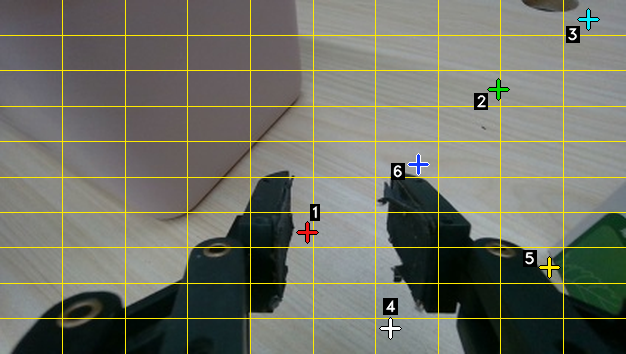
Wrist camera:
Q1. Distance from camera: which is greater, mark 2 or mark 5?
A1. I think mark 2.

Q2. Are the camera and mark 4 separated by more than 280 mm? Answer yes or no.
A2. No.

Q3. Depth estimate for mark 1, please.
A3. Looks like 172 mm.

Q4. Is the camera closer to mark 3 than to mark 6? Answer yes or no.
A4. No.

